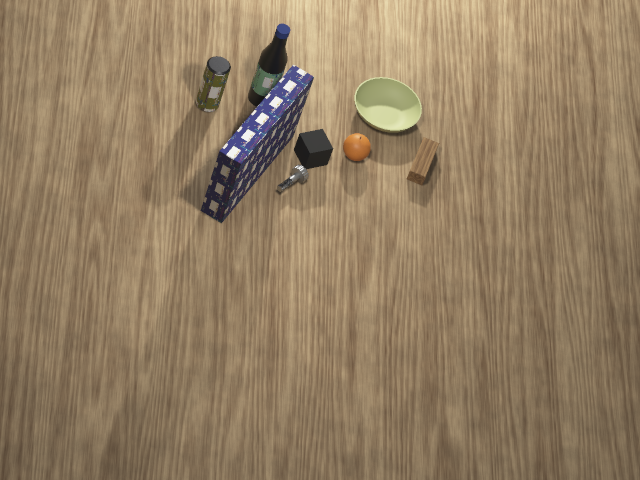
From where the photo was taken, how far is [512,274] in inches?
216.23

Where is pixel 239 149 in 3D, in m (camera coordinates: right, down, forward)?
(-0.167, -0.188, 5.257)

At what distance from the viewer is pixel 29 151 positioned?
538.9cm

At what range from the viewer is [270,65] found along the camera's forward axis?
5.509 meters

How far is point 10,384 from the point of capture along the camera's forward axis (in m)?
5.018

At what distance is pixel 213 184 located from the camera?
5.321 meters

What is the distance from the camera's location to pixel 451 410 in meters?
5.232

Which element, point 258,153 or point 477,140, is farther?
point 477,140

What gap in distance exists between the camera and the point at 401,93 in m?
5.714

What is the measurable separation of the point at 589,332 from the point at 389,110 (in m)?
0.695

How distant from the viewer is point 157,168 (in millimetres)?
5442

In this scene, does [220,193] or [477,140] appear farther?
[477,140]

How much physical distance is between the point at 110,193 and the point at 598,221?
43.34 inches

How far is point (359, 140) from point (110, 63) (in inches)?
22.72

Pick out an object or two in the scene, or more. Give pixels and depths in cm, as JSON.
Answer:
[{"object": "bolt", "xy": [296, 176], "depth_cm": 548.4}]

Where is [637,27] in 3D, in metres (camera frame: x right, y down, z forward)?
(0.758, -0.508, 6.051)

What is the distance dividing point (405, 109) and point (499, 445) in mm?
889
